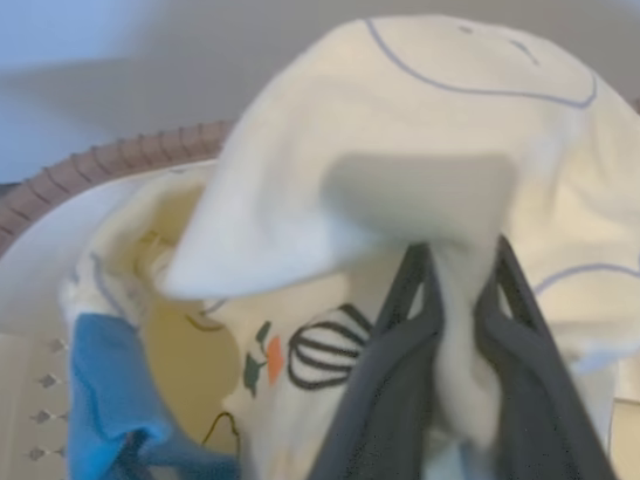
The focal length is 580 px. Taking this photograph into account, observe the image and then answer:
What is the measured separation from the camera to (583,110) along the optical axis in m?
0.104

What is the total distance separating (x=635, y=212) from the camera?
105 mm

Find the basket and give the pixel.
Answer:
(70, 170)

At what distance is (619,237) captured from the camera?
0.335ft

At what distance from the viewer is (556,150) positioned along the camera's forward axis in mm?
101

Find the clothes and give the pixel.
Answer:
[468, 121]

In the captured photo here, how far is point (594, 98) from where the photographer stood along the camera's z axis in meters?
0.106

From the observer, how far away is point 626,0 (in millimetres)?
189

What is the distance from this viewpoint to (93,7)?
20.8 centimetres

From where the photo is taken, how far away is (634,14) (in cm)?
19.9
